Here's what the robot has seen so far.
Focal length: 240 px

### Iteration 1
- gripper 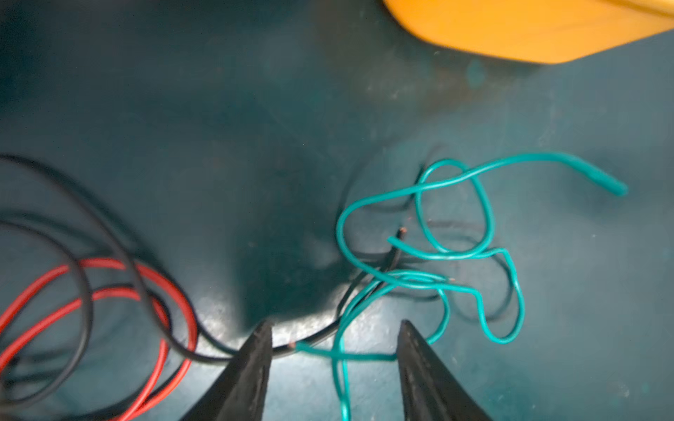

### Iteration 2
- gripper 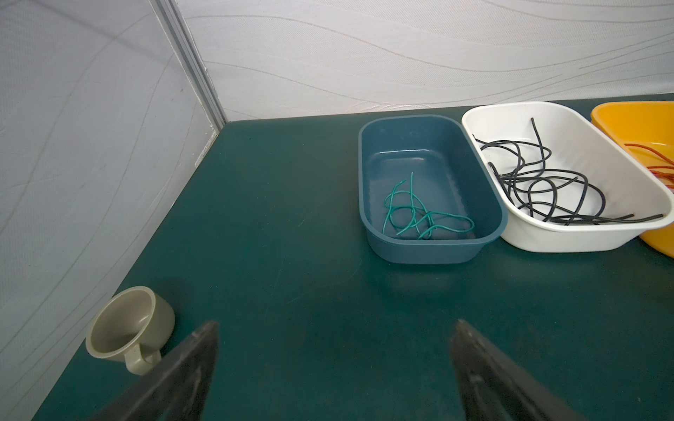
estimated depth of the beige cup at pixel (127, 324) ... 10.8in
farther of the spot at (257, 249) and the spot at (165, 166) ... the spot at (165, 166)
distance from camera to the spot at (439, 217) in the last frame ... 13.3in
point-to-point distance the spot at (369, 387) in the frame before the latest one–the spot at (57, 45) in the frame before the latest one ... 7.9in
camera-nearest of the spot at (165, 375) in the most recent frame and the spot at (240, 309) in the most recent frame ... the spot at (165, 375) in the most recent frame
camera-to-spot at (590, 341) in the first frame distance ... 6.6in
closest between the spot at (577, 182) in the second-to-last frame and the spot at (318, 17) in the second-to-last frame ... the spot at (318, 17) in the second-to-last frame
